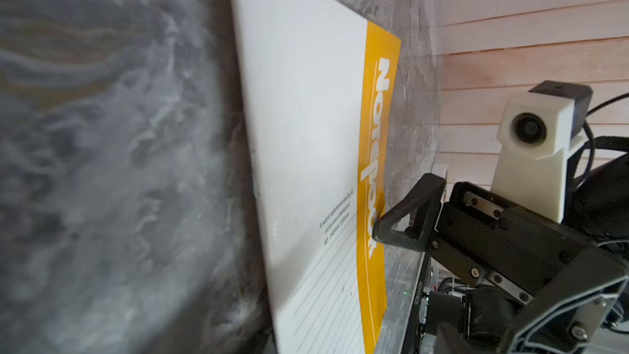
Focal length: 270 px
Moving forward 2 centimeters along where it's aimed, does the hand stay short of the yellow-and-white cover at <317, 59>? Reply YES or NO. YES.
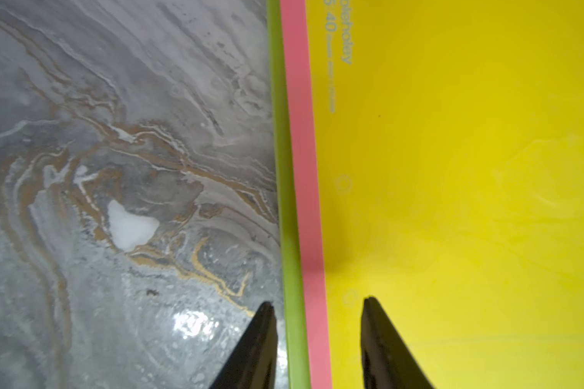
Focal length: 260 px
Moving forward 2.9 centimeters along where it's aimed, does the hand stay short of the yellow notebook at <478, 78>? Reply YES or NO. YES.
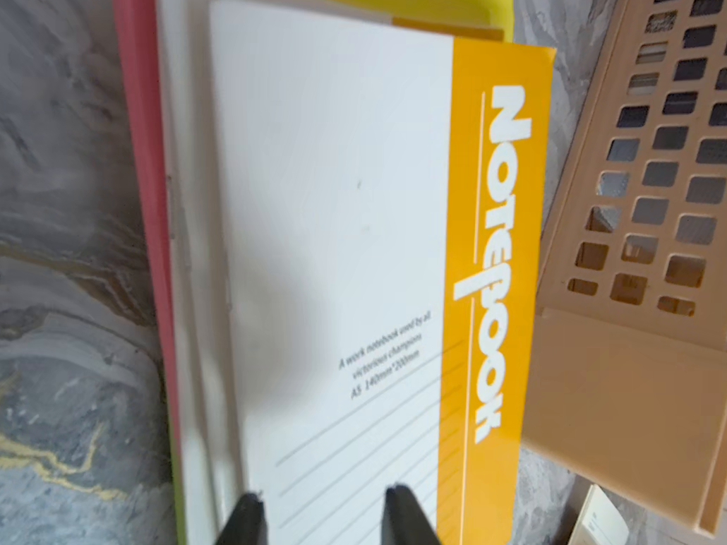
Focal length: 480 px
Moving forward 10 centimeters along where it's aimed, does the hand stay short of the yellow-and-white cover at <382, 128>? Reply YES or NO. NO.
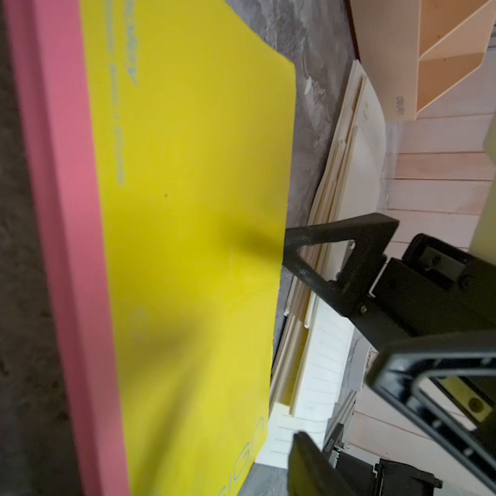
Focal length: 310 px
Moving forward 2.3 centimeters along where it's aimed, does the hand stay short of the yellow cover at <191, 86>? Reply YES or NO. YES.
